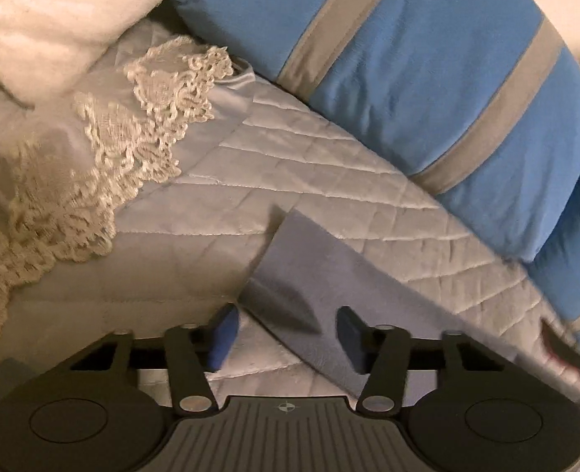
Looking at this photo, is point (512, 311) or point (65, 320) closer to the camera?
point (65, 320)

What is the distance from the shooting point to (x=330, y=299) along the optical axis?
0.199 m

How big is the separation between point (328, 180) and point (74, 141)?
0.720 ft

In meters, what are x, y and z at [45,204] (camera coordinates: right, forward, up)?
(-0.134, 0.131, 0.018)

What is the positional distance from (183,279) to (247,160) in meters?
0.127

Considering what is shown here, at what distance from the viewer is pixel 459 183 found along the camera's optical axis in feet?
1.103

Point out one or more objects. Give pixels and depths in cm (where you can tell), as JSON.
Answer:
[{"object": "white quilted bed cover", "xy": [288, 177], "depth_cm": 26.5}, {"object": "cream lace-edged cloth", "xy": [121, 147]}]

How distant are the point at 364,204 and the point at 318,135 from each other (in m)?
0.096

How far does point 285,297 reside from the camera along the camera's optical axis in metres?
0.187

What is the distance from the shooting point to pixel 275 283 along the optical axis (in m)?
0.190

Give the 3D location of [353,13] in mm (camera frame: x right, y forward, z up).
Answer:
(67, 258, 232)

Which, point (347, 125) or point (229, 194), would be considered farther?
point (347, 125)

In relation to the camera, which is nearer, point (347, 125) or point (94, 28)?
point (94, 28)

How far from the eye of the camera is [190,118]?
0.806 ft

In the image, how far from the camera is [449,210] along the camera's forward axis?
1.198 feet

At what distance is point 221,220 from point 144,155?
74mm

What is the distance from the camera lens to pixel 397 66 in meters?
0.281

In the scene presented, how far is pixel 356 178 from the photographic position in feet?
1.022
